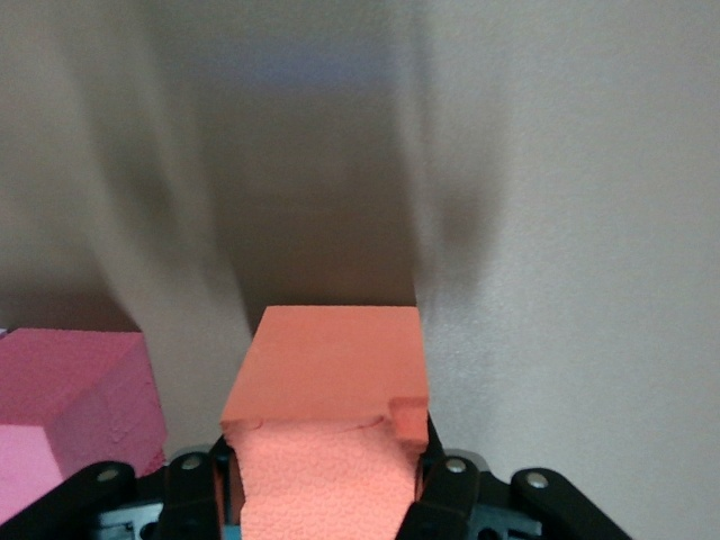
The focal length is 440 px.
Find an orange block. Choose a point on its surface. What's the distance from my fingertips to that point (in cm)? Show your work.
Where the fingertips would meet: pixel (336, 439), depth ≈ 16.4 cm
Orange block: pixel (323, 421), depth ≈ 11.6 cm
Forward = object depth - fingertip depth = 11.6 - 16.4 = -4.8 cm
Right of the fingertips ≈ 0.0 cm
Down from the fingertips ≈ -2.3 cm
Straight-line distance = sqrt(forward^2 + right^2 + down^2) = sqrt((-4.8)^2 + 0.0^2 + (-2.3)^2) = 5.3 cm
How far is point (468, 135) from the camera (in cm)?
14.7
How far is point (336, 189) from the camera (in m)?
0.16
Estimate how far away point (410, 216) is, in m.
0.16
